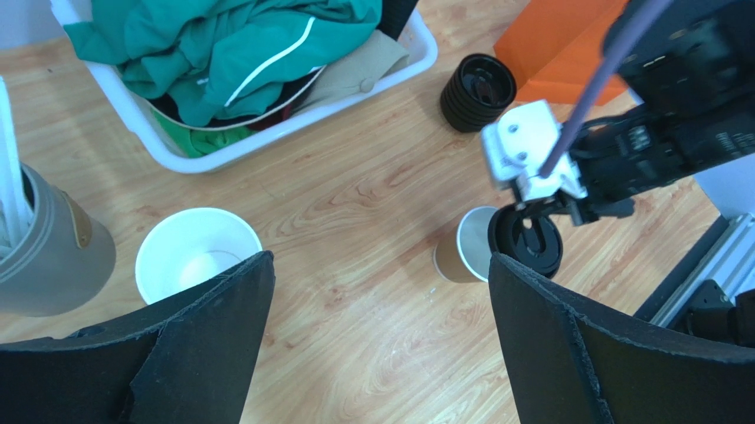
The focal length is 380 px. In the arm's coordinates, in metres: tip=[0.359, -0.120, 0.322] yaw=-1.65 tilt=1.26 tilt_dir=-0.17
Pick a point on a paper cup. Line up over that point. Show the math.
Paper cup: at (203, 239)
Going straight down, the gripper lands at: (306, 327)
Gap right in the picture ≈ -0.102 m
Gap up in the picture ≈ 0.060 m
Picture right, in the arm's axes = (cos(yaw), sin(yaw)) = (cos(-1.65), sin(-1.65)) = (-0.079, -0.997)
Picture up, in the arm's axes = (-sin(yaw), cos(yaw)) = (0.997, -0.079)
Move = gap right × picture right + gap up × picture up = -0.102 × (-0.079, -0.997) + 0.060 × (0.997, -0.079) = (0.068, 0.097) m
Target = tip + move = (0.359, -0.120) + (0.068, 0.097) = (0.427, -0.023) m
Distance to move = √(0.068² + 0.097²) = 0.118 m
Already lined up (within 0.02 m)? 0.118 ≥ 0.02, so no
